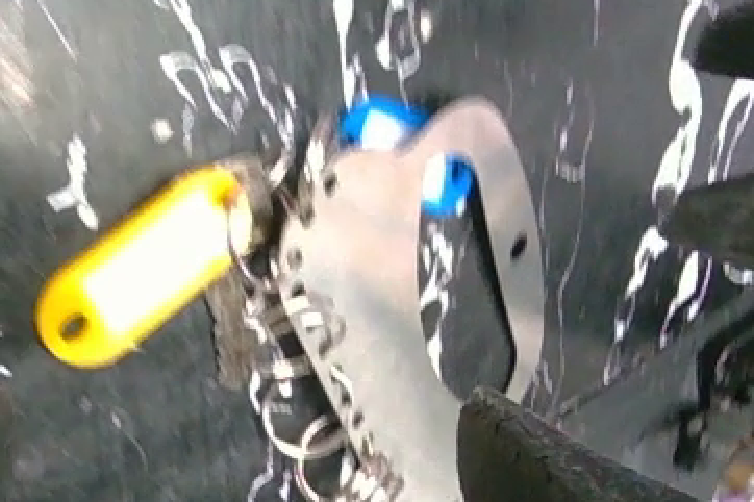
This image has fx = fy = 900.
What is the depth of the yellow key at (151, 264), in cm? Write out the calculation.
Actual span ≈ 4.9 cm
Endpoints: (49, 346), (242, 192)
Apparent span = sqrt((242 - 49)^2 + (346 - 192)^2) = 247 px
Distance = focal length * actual span / apparent span = 900 * 4.9 / 247 = 17.9 cm
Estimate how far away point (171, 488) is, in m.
0.20
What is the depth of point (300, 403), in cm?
22.3
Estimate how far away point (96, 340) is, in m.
0.17
